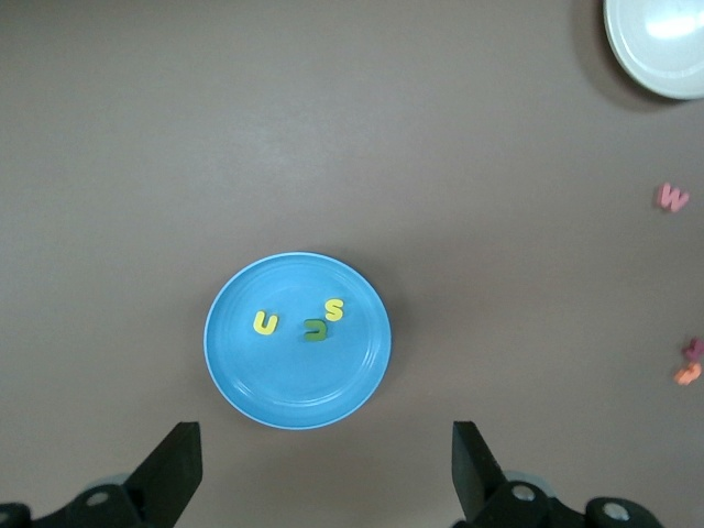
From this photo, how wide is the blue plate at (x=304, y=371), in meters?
0.199 m
